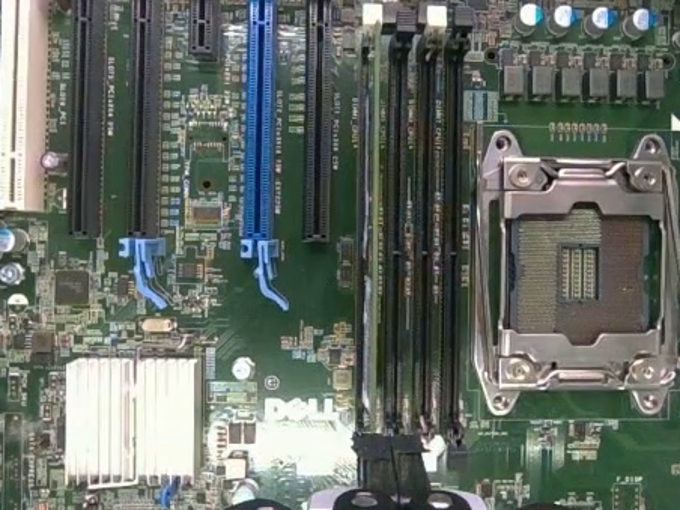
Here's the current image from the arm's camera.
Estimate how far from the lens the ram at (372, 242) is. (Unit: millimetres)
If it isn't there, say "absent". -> 214
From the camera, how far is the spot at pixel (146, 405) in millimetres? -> 209
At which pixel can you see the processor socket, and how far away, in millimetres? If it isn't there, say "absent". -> (584, 267), 214 mm
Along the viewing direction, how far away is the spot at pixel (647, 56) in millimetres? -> 214
